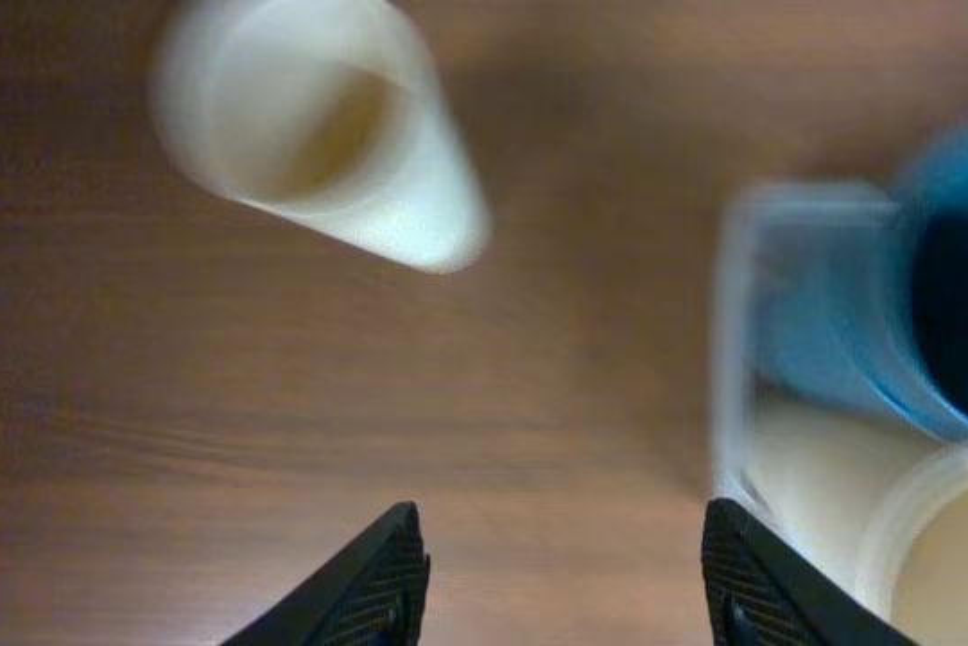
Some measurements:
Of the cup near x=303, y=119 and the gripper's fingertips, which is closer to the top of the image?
the cup near x=303, y=119
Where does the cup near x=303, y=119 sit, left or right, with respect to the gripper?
left
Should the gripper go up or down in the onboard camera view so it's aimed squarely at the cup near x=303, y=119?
up
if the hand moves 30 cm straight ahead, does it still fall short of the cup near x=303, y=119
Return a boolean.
false
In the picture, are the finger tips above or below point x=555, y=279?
below
